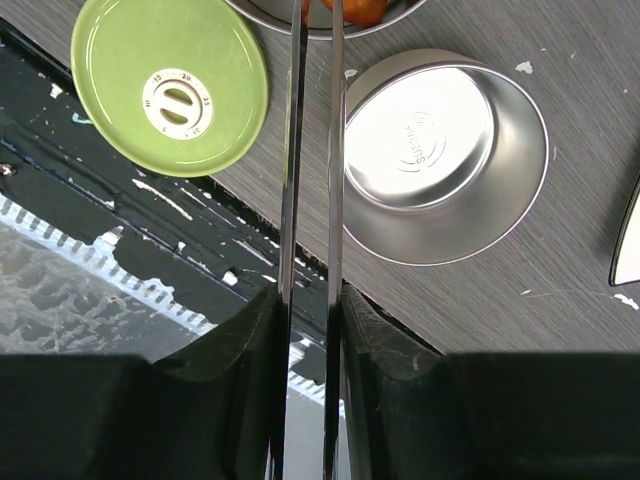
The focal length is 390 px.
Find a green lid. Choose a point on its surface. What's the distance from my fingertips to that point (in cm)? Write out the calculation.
Where the fingertips would meet: at (308, 291), depth ≈ 14.9 cm
Green lid: at (170, 72), depth ≈ 23.1 cm
Ahead = object depth - fingertip depth = 23.1 - 14.9 = 8.2 cm
Right of the fingertips ≈ -8.3 cm
Down from the fingertips ≈ -12.0 cm
Distance = sqrt(ahead^2 + right^2 + down^2) = sqrt(8.2^2 + (-8.3)^2 + (-12.0)^2) = 16.7 cm
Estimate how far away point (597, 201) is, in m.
0.285
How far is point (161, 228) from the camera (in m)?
0.302
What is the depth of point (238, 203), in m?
0.292
